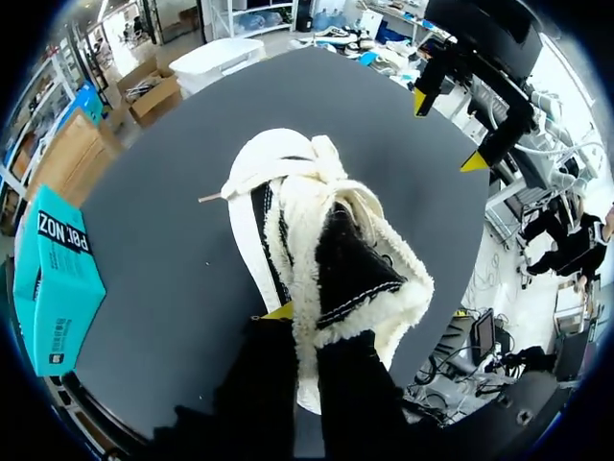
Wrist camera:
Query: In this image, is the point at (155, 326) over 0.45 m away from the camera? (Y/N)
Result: N
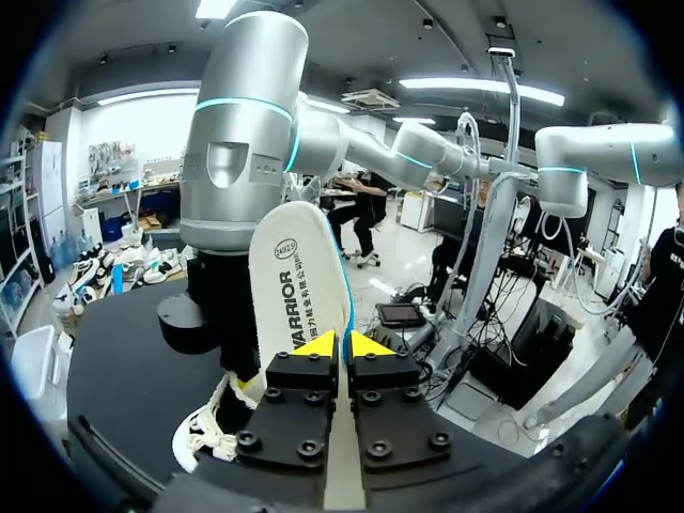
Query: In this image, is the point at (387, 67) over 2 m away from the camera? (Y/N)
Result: Y
